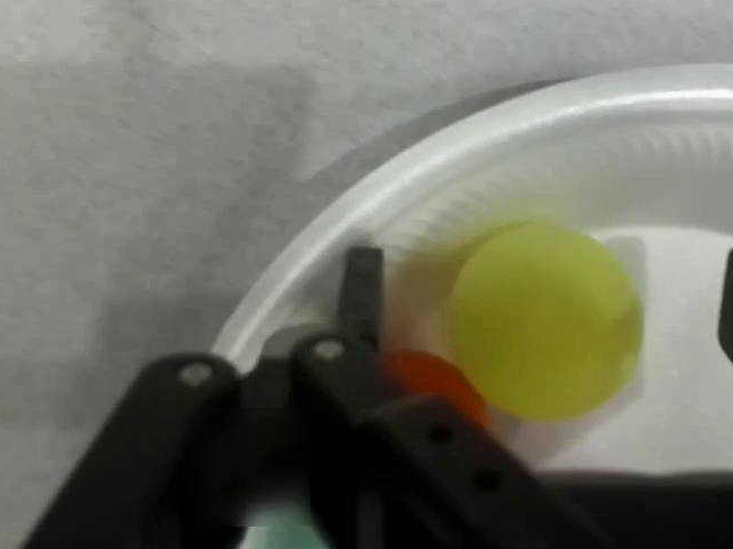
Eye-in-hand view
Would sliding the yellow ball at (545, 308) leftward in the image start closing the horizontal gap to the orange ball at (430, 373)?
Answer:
yes
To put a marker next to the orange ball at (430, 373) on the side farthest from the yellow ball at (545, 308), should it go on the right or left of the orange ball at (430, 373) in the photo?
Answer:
left
